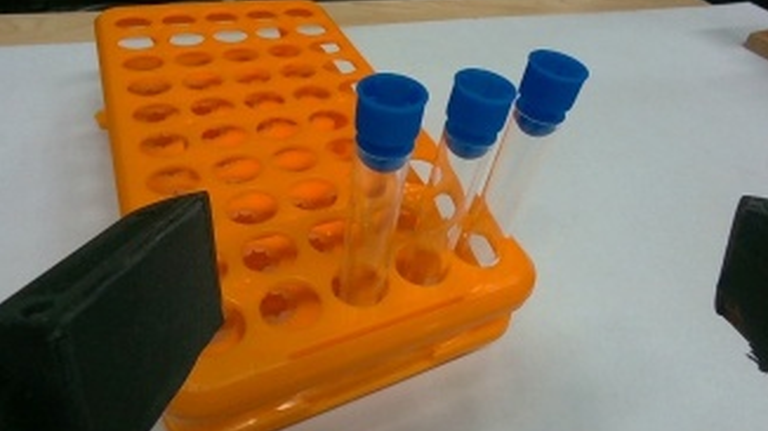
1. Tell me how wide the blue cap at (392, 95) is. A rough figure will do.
Somewhere near 14 millimeters.
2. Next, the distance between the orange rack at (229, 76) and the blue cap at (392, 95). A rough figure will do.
Straight line: 155 millimeters.
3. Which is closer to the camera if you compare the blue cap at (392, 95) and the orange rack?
The closer one is the blue cap.
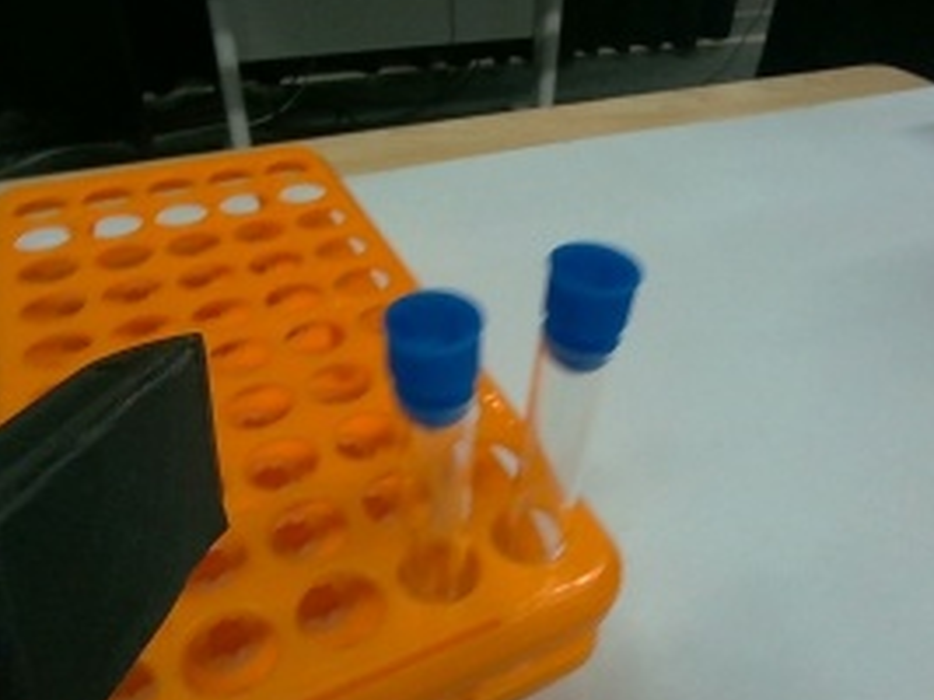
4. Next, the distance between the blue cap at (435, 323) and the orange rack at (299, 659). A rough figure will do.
Straight line: 76 millimeters.
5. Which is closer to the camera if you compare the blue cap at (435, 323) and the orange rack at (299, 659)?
The closer one is the blue cap.
